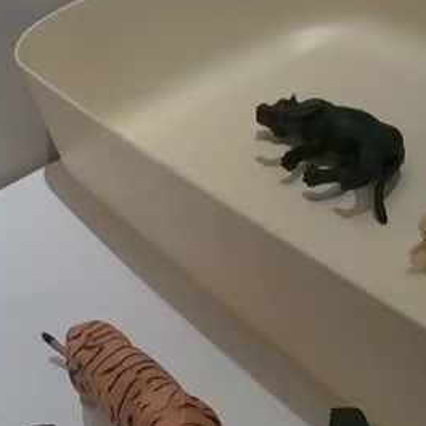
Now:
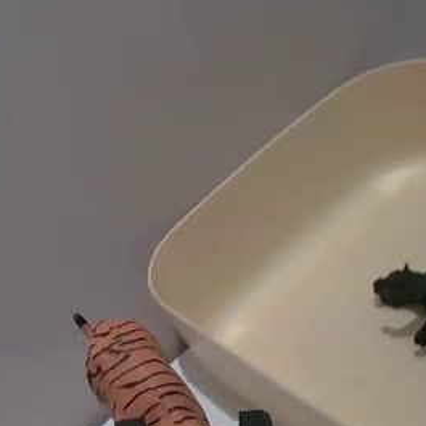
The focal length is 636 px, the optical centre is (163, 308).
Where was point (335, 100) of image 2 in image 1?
out of view
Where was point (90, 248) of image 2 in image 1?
out of view
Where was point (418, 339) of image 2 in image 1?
[286, 163]
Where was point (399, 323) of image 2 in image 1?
[273, 155]
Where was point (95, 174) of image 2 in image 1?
out of view
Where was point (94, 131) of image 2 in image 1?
out of view
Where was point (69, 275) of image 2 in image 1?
out of view
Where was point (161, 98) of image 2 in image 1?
out of view
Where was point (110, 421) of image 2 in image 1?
out of view
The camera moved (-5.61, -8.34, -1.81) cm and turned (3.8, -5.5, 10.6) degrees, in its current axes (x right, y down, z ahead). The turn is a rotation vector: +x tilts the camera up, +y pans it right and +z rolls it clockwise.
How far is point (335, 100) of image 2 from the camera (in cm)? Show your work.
In image 1: out of view, so can't triangulate
Estimated depth ≈ 42.4 cm
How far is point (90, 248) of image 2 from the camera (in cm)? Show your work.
In image 1: out of view, so can't triangulate
Estimated depth ≈ 36.0 cm
